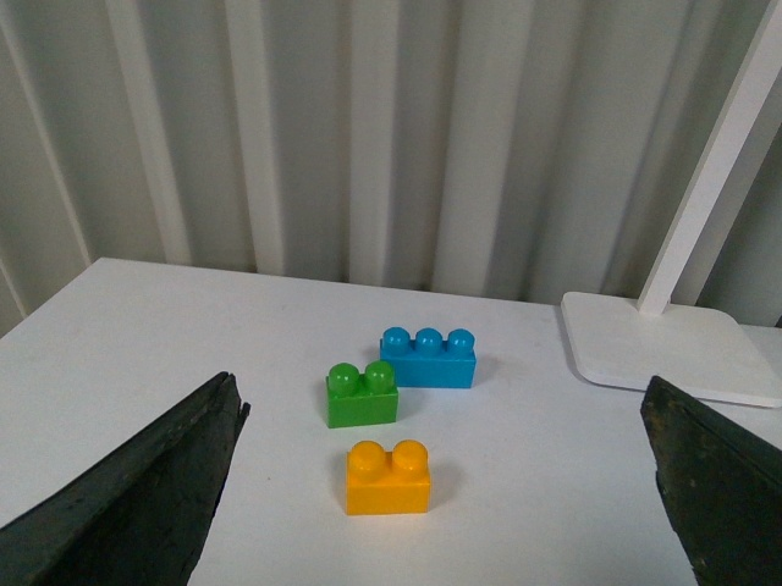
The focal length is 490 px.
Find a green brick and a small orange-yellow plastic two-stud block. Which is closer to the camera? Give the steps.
Green brick: pixel (362, 399), depth ≈ 43.6 cm
Small orange-yellow plastic two-stud block: pixel (386, 482), depth ≈ 36.2 cm
Depths: 36.2 < 43.6
Answer: small orange-yellow plastic two-stud block
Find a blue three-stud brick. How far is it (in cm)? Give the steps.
Pixel: (428, 360)
Endpoints: (380, 356), (475, 358)
Size in pixels = √((475 - 380)² + (358 - 356)²) = 95 px
Actual size ≈ 9.5 cm
Distance = focal length · actual size / size in pixels = 490 · 9.5 / 95 = 49.0 cm
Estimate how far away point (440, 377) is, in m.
0.50
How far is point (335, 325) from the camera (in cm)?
59.4
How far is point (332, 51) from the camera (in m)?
0.58
